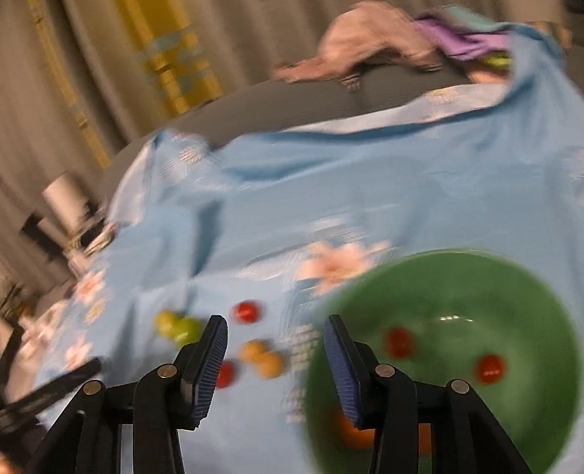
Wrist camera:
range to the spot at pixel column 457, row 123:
0.408 m
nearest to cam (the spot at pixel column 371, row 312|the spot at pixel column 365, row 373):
the spot at pixel column 365, row 373
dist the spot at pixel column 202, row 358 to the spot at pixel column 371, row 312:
0.158 m
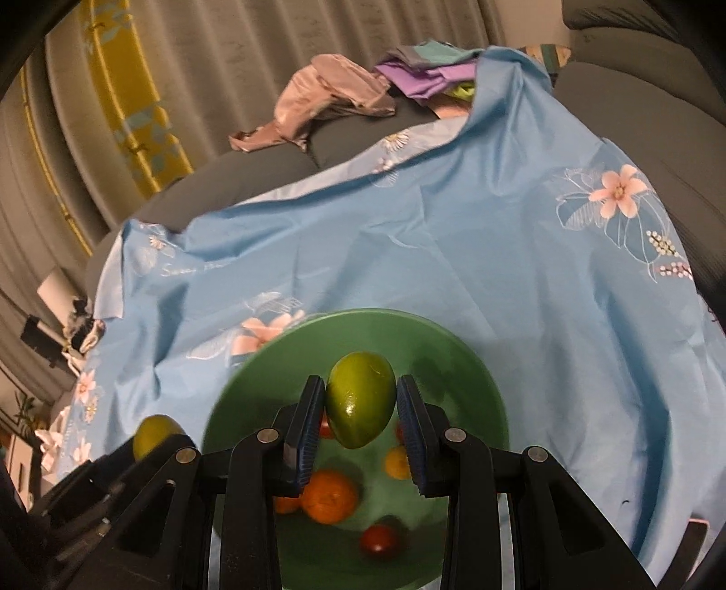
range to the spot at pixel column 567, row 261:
0.288 m
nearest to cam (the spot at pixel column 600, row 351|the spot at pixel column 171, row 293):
the spot at pixel column 600, row 351
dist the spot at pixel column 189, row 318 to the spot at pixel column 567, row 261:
0.586 m
